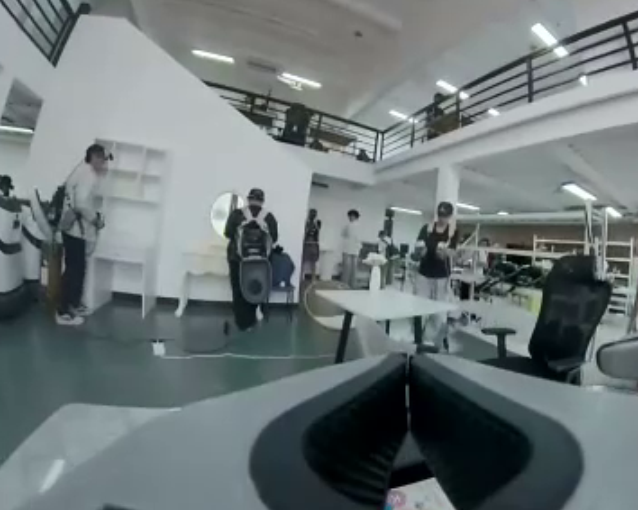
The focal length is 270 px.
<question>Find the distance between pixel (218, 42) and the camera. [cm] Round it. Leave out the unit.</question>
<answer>629</answer>
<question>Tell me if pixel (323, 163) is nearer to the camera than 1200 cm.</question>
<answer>yep</answer>
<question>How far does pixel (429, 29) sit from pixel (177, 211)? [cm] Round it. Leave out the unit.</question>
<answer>577</answer>
